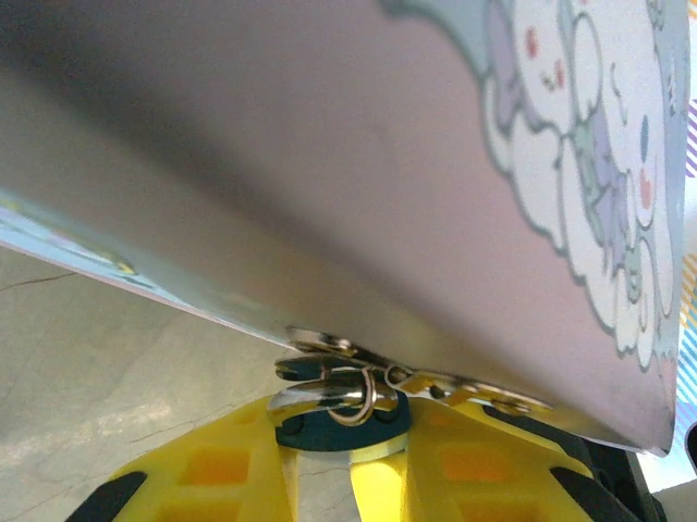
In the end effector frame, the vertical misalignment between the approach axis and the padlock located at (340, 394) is 20 millimeters up.
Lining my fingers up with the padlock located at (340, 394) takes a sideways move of 1 millimeter left.
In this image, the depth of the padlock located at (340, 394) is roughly 72 millimeters.
